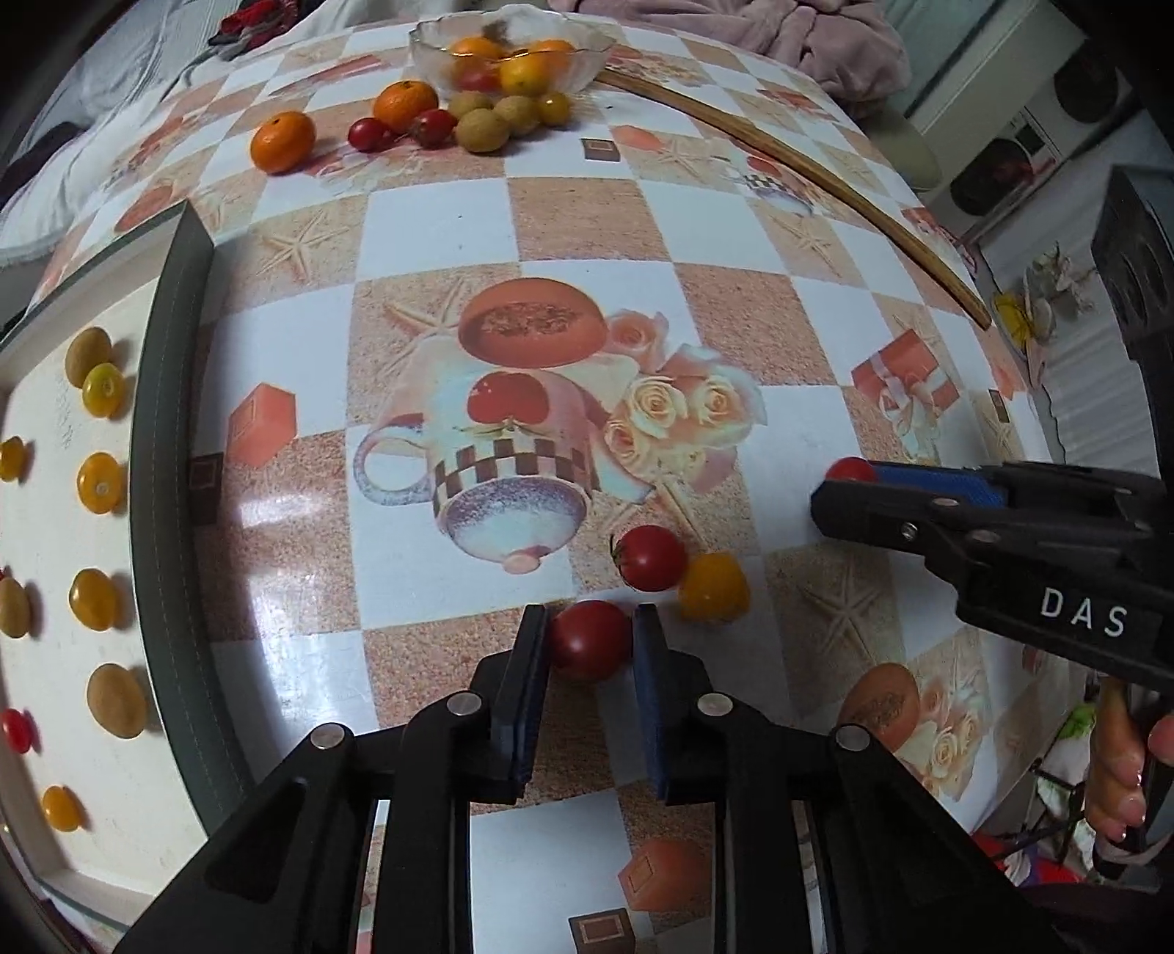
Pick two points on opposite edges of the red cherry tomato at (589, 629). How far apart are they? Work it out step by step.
Real size ~ 2.2 cm
Edge pixels: (589, 600), (589, 682)
Apparent size = 682 - 600 = 82 px
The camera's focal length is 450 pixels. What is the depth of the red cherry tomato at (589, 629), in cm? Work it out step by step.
Depth = focal length * real size / apparent size = 450 * 2.2 / 82 = 12.1 cm
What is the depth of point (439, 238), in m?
0.157
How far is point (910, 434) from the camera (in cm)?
18.3
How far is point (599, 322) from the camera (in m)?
0.159
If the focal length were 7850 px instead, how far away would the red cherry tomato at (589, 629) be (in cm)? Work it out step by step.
Depth = focal length * real size / apparent size = 7850 * 2.2 / 82 = 210.6 cm
